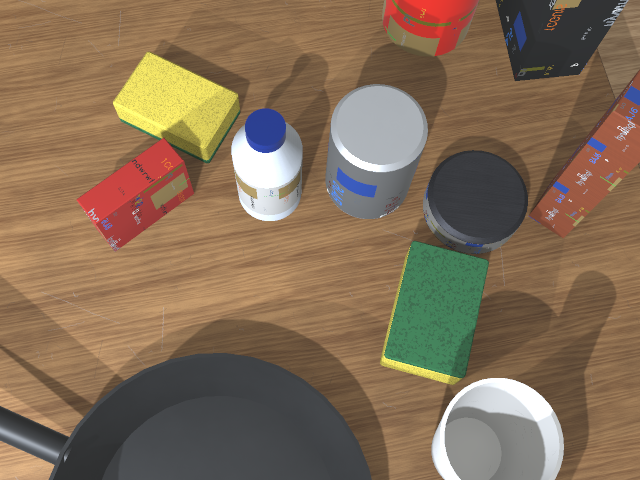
How far from the camera would you say the spot at (225, 117) is? Report lengths in inches.
27.0 inches.
At what distance from the camera does the sponge located at (177, 107) appear? Report lengths in inches.
26.9 inches.
Tell me the distance from the camera to the cup located at (498, 434). Report lengths in inches.
24.8 inches.
Please estimate how far the cup located at (498, 434) lies from the spot at (611, 368). Report lengths in inches.
4.5 inches.
Distance from camera to the bottle located at (268, 165): does it exceed 40 inches? Reply YES or NO.
NO.
Let me know the depth of the spot at (611, 368). Report lengths in inches.
25.9 inches.
What's the camera's distance to the spot at (515, 468)? Report lengths in inches.
23.3 inches.
Give me the depth of the spot at (625, 20). Report lengths in inches.
61.7 inches.
